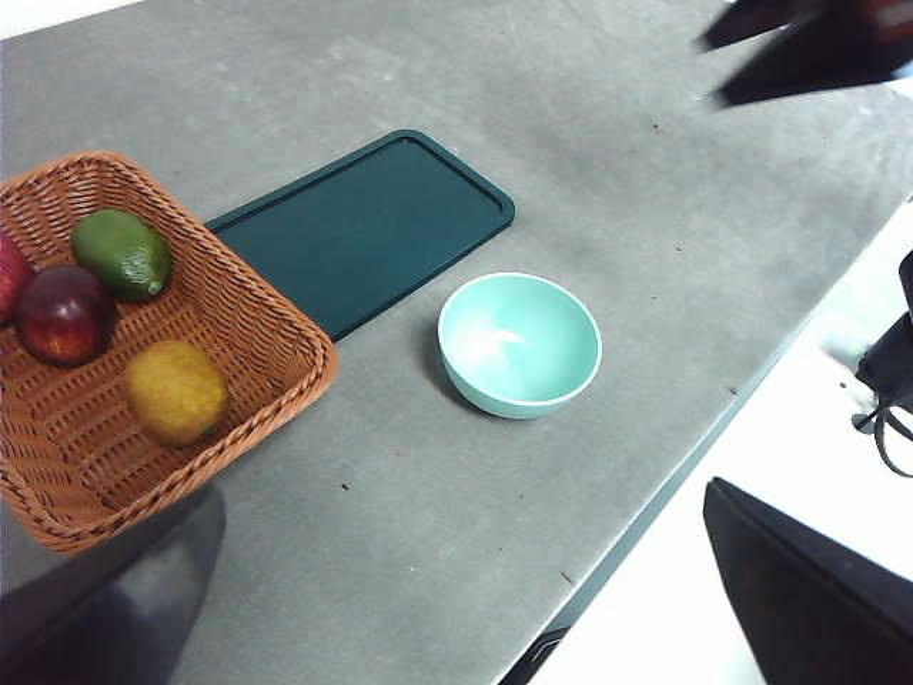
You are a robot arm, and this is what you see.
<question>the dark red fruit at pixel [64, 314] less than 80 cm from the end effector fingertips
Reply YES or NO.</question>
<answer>YES</answer>
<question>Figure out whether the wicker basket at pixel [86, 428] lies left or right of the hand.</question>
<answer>Left</answer>
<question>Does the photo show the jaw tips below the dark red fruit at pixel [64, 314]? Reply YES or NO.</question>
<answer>YES</answer>
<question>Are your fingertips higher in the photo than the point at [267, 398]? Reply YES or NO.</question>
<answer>NO</answer>
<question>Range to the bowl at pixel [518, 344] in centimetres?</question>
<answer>52.1 cm</answer>
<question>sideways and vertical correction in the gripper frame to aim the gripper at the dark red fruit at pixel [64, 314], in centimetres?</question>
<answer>Left: 25.9 cm, then down: 5.8 cm</answer>
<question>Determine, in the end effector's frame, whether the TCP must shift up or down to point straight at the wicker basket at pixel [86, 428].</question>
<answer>Down</answer>
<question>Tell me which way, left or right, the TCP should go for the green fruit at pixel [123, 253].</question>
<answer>Left</answer>
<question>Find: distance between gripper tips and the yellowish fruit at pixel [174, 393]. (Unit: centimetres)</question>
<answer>33.2 cm</answer>
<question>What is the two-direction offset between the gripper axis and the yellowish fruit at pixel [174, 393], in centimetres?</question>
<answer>Left: 18.1 cm, then down: 9.8 cm</answer>
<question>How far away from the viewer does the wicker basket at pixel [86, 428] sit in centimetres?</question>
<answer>42.7 cm</answer>
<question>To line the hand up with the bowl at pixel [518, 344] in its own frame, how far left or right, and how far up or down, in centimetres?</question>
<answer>Right: 4.0 cm, then down: 11.3 cm</answer>
